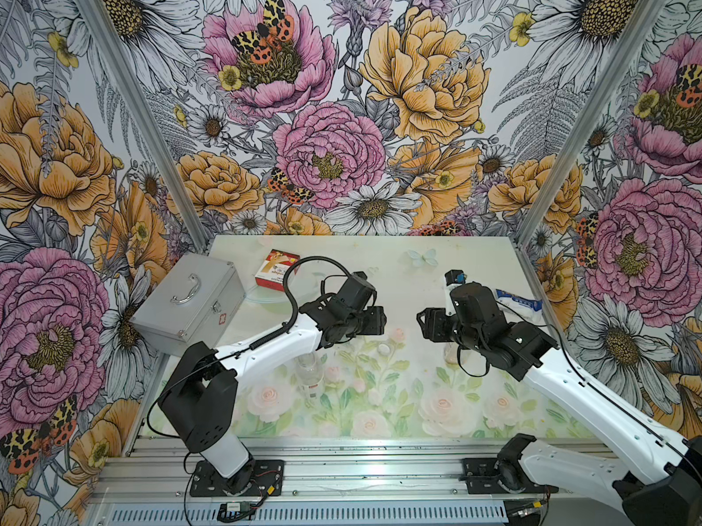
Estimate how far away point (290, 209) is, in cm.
117.7
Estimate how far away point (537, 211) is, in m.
1.159
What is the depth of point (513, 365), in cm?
51.8
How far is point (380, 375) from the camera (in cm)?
91.5
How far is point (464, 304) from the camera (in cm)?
57.4
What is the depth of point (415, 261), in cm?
118.8
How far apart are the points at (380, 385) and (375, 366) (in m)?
0.055
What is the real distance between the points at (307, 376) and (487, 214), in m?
0.850
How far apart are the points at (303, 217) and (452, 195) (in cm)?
52.0
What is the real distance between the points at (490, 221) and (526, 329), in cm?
78.1
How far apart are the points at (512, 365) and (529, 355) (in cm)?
3.1
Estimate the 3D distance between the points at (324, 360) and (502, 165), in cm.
80.5
